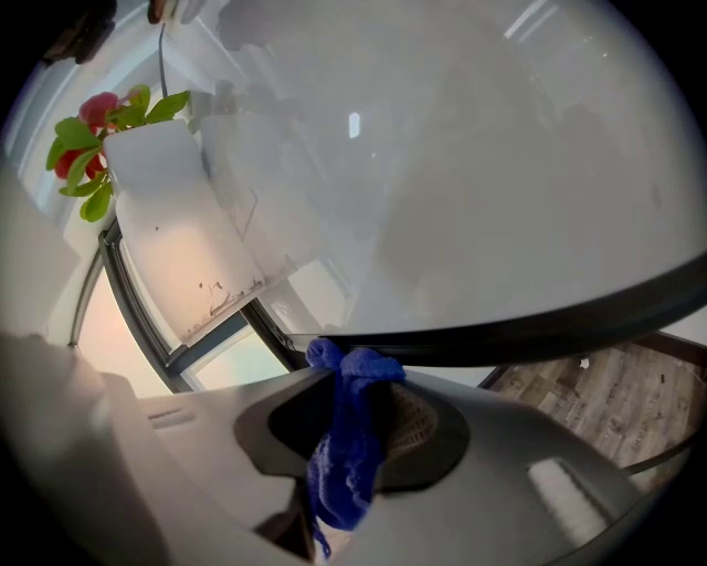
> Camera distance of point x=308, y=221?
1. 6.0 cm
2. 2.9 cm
1
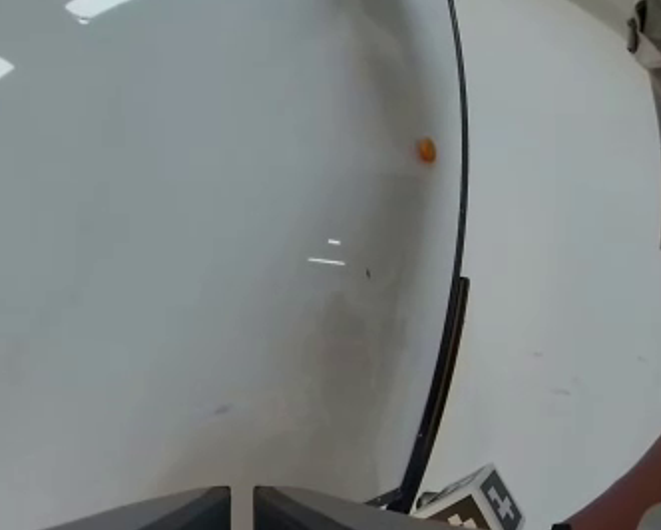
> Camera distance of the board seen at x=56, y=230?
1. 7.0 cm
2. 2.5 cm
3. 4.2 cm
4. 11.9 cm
4
